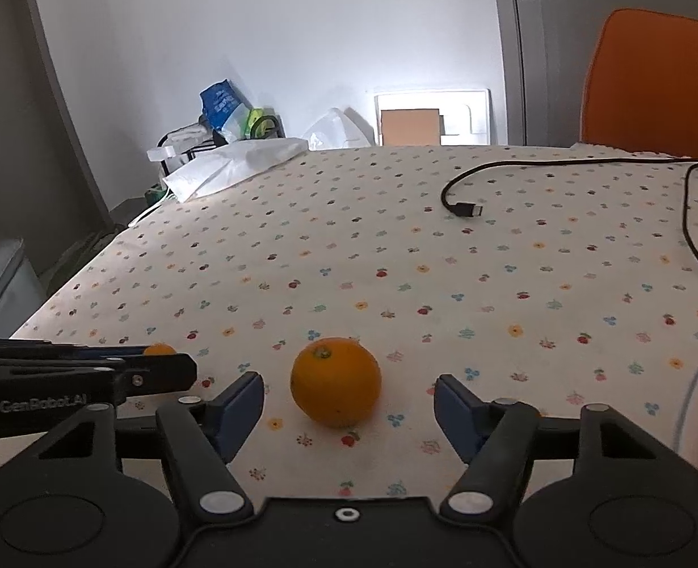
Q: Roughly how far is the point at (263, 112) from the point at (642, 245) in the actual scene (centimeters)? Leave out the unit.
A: 177.8
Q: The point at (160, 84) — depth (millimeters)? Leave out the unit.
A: 1885
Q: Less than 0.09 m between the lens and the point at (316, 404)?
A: no
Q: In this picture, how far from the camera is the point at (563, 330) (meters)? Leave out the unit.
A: 0.197
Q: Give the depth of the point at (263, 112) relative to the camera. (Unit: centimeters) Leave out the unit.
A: 174.8
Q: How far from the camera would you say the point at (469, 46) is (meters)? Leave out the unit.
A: 1.339
